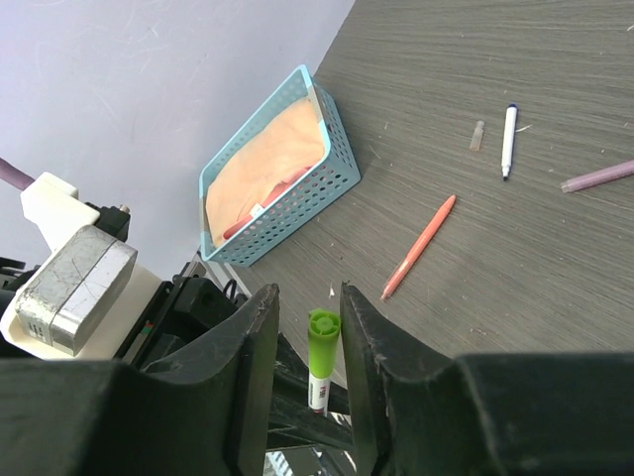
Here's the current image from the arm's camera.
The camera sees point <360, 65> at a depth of 62.8 centimeters.
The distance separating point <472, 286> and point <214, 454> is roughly 37.5 centimeters.
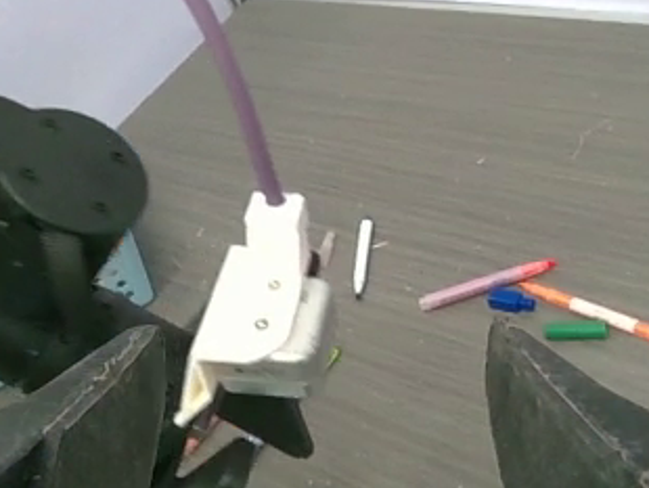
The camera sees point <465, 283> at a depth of 62.2 centimeters.
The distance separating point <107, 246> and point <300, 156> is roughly 52.9 centimeters.
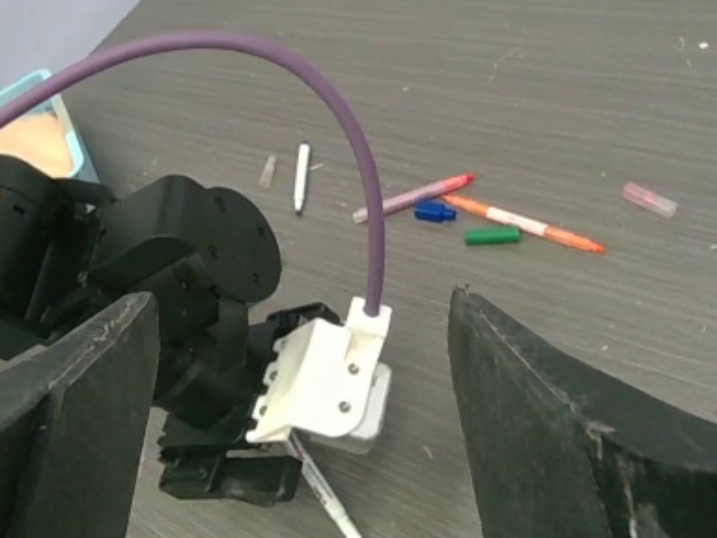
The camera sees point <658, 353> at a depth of 49.3 centimeters.
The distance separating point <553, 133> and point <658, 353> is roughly 21.4 centimeters.
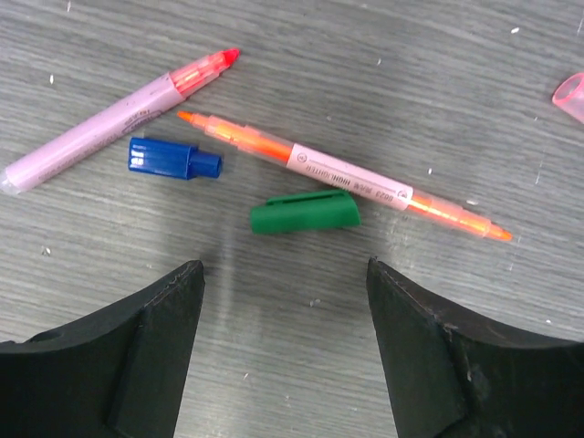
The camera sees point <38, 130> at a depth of 14.2 centimeters.
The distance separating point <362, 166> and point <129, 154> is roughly 8.9 centimeters.
